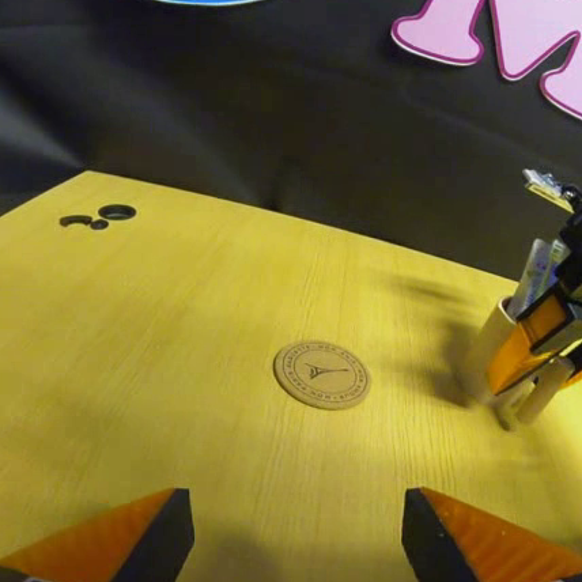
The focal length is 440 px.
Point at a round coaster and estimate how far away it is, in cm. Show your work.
Location: (325, 380)
Endpoints: (276, 375), (369, 375)
Size in pixels = 369 − 276 = 93 px
Physical size ≈ 8.6 cm
Depth = focal length × physical size / size in pixels = 440 × 8.6 / 93 = 40.7 cm
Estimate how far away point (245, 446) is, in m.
0.298
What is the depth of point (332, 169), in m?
0.590
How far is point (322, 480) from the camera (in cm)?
28.8
